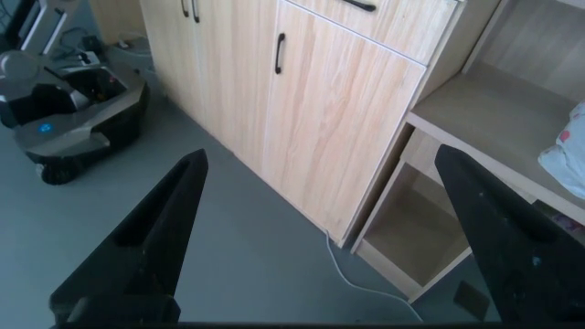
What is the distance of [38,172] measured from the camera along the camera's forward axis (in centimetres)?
102.1

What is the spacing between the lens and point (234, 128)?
1.117 m

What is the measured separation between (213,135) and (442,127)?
2.967 feet

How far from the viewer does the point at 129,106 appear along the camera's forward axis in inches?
43.75

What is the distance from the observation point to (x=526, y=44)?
76.4 centimetres

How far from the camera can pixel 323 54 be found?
0.715 m

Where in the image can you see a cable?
(343, 276)

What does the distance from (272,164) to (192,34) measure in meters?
0.514

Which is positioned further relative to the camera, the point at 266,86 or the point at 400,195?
the point at 400,195

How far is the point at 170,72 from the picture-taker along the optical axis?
124.5 centimetres

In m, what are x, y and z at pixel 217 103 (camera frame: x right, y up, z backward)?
(-0.272, 0.244, -1.118)

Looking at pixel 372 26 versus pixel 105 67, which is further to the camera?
pixel 105 67

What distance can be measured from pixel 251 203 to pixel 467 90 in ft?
2.492

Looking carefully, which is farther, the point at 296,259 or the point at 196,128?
the point at 196,128

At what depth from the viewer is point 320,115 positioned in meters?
0.808

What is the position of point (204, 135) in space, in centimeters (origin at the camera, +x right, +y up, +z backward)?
(-36.8, 14.5, -128.9)

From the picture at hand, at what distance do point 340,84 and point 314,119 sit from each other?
0.439ft

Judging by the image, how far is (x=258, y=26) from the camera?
810 millimetres
